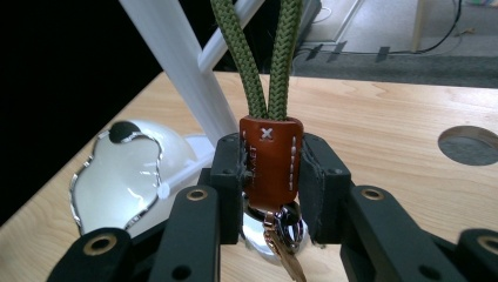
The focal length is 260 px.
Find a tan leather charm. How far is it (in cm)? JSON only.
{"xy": [270, 138], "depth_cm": 8.7}
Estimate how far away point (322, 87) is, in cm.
36.7
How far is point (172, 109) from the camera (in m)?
0.462
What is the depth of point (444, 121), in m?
0.267
